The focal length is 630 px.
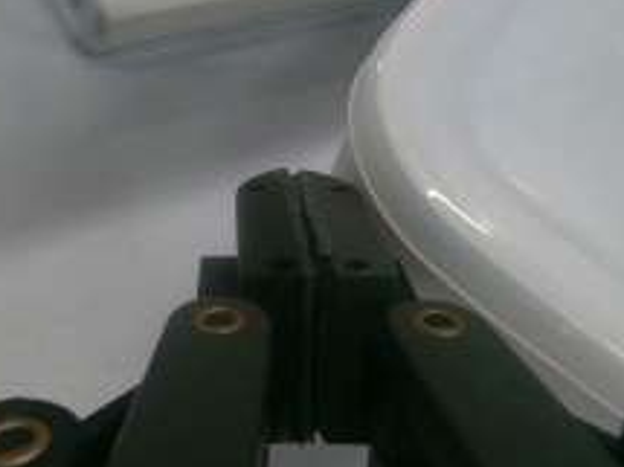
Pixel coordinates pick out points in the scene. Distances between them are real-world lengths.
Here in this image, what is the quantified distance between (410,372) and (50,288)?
83 millimetres

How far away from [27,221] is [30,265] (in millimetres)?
11

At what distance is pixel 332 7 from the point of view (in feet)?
0.624

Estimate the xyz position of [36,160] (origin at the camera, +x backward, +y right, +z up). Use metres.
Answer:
(-0.137, -0.063, 0.016)

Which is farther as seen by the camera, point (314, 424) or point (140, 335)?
point (140, 335)

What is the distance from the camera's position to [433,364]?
0.228 ft

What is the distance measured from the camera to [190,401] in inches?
2.45

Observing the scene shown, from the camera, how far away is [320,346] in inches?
3.34

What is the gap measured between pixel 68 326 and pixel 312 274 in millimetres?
61

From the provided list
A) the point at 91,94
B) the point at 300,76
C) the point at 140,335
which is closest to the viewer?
the point at 140,335

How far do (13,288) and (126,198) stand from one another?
0.032m

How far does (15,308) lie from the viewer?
0.119 metres

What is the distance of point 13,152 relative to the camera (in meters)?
0.137

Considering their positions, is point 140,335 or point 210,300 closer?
point 210,300

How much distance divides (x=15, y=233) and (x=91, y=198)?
0.059ft

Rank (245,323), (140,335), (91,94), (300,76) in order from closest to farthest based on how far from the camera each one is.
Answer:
1. (245,323)
2. (140,335)
3. (91,94)
4. (300,76)

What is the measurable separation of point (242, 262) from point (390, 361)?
24 mm

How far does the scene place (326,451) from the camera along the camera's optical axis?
4.84 inches

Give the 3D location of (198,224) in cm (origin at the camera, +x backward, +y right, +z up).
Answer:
(-14.2, -2.6, 0.2)

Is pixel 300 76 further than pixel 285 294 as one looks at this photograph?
Yes

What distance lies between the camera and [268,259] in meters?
0.087

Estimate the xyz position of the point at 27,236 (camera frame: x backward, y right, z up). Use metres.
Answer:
(-0.128, -0.060, -0.001)

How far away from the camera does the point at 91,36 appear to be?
15.5cm
